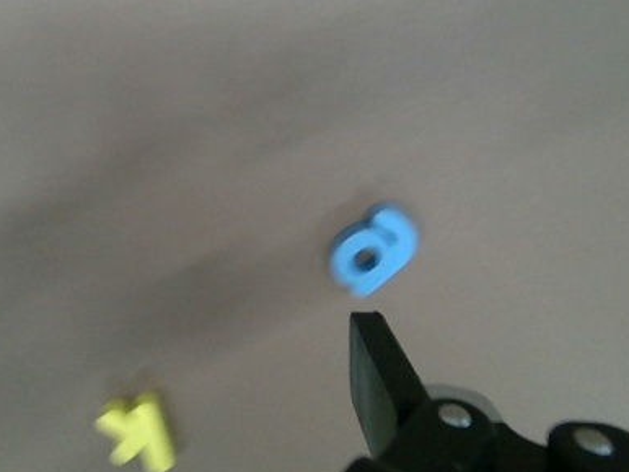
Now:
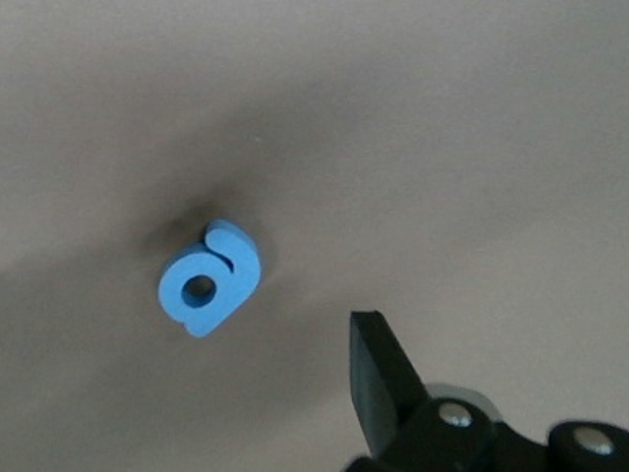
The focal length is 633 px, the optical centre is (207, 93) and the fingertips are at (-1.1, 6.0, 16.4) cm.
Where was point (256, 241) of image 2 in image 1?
[412, 219]
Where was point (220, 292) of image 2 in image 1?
[383, 261]
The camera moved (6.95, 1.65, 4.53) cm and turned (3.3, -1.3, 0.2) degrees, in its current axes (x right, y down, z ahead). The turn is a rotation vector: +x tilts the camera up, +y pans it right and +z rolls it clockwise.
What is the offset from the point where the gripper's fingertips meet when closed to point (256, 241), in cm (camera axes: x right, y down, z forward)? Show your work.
Match in image 1: (412, 219)
Lens distortion: small
Without the rotation = (412, 219) rotated by (-3.3, 1.3, -0.2) degrees = (431, 258)
Parallax in x = 431 - 256 = 175 px
Pixels from centre = 431 - 207 = 224 px
Depth = (focal length * move right - pixels from centre * move ahead) / parallax = (633 * 6.95 - 224 * 4.53) / 175 = (4399.35 - 1014.72) / 175 = 3384.63 / 175 = 19.3 cm
Right of the camera = (x - centre x) * depth / focal length = (256 - 207) * 19.3 / 633 = 1.5 cm
Down from the camera = (y - centre y) * depth / focal length = (241 - 93) * 19.3 / 633 = 4.5 cm
From the fingertips = (right, down, depth) - fingertips = (1.5, 4.5, 19.3) - (-1.1, 6.0, 16.4) = (2.6, -1.5, 2.9) cm
Between the fingers? no
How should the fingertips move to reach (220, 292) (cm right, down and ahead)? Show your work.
Match in image 1: (383, 261)
Lens distortion: small
Without the rotation = (383, 261) rotated by (-3.3, 1.3, -0.2) degrees = (402, 301)
Parallax in x = 402 - 220 = 182 px
Pixels from centre = 402 - 207 = 195 px
Depth = (focal length * move right - pixels from centre * move ahead) / parallax = (633 * 6.95 - 195 * 4.53) / 182 = (4399.35 - 883.35) / 182 = 3516 / 182 = 19.3 cm
Right of the camera = (x - centre x) * depth / focal length = (220 - 207) * 19.3 / 633 = 0.4 cm
Down from the camera = (y - centre y) * depth / focal length = (292 - 93) * 19.3 / 633 = 6.1 cm
From the fingertips = (right, down, depth) - fingertips = (0.4, 6.1, 19.3) - (-1.1, 6.0, 16.4) = (1.5, 0.1, 2.9) cm
Between the fingers? no
